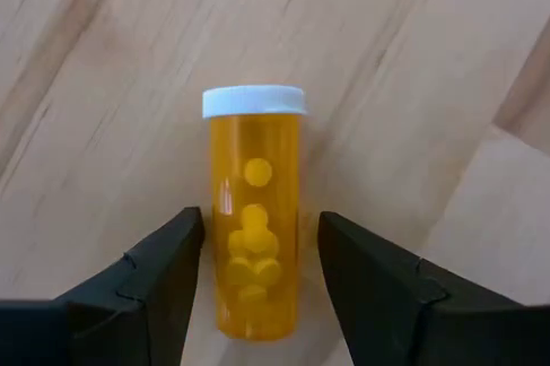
1. Work out how far left or right the orange medicine bottle at x=254, y=219 is from the claw.
left: 0.004 meters
2. Per the end effector's camera, does it need to go up or down to point at the orange medicine bottle at x=254, y=219?
up
